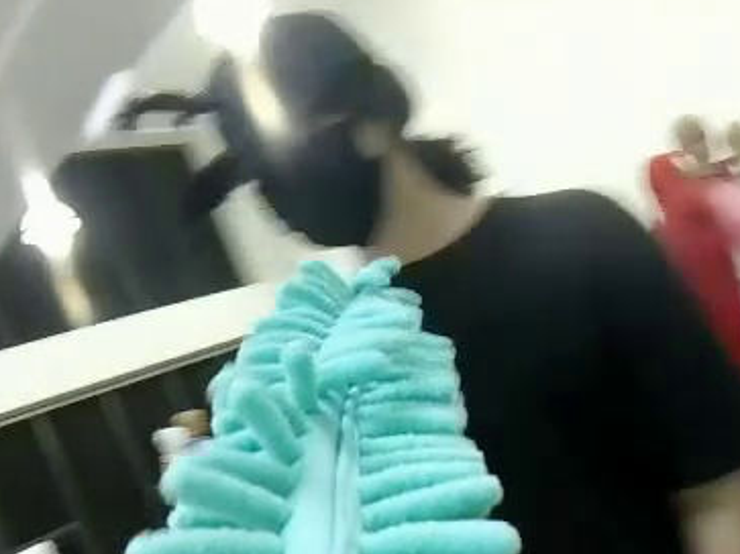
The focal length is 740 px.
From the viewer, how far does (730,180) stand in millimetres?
2217

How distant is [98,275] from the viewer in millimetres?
7110

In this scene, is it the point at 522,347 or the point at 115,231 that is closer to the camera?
the point at 522,347

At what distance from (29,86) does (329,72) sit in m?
2.035

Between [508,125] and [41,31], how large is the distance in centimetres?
342.4

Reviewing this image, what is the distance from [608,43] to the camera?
169.22 inches

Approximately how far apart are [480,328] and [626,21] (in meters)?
4.205

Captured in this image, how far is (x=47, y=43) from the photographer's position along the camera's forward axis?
7.056 ft

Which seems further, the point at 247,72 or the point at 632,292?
the point at 247,72

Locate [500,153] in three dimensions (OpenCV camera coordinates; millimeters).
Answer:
(902, -862, 4983)

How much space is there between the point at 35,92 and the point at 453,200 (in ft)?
7.114

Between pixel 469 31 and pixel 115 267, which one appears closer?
pixel 469 31

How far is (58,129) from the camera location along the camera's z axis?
2.690 m

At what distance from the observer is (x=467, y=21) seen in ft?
15.729

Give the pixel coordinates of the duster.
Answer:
(339, 522)

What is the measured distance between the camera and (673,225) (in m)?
2.150

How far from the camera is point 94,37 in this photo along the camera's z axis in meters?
2.289

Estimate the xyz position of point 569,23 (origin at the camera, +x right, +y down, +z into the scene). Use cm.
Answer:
(127.9, -163.7, 439.7)
